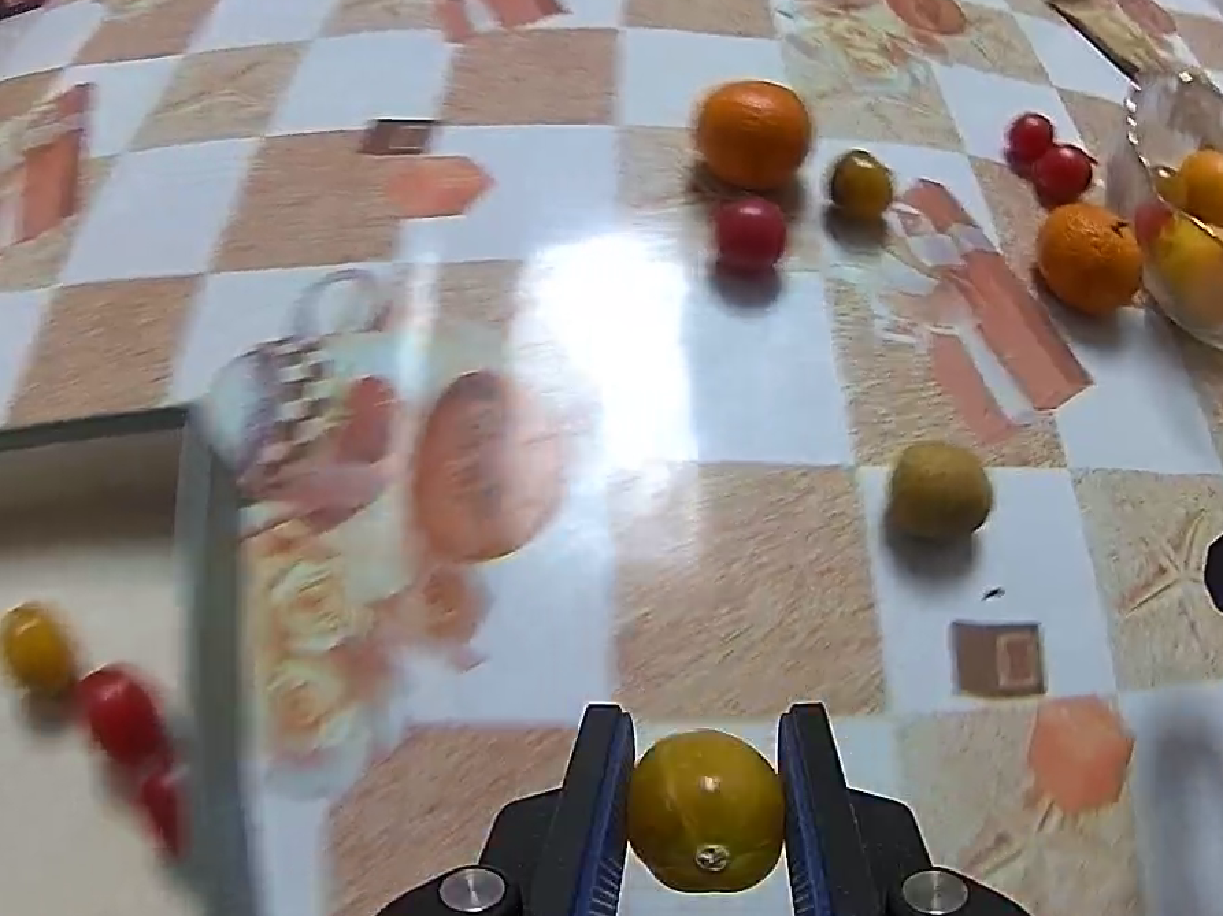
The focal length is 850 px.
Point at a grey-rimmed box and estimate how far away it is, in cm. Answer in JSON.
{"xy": [192, 618], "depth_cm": 14.7}
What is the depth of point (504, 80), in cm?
27.5
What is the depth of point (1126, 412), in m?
0.240
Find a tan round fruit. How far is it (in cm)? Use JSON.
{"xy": [937, 490], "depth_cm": 19.5}
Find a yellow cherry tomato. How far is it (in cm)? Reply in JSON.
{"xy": [705, 812], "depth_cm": 10.4}
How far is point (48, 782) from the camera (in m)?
0.147
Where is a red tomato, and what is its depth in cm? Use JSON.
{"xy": [749, 233], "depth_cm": 22.9}
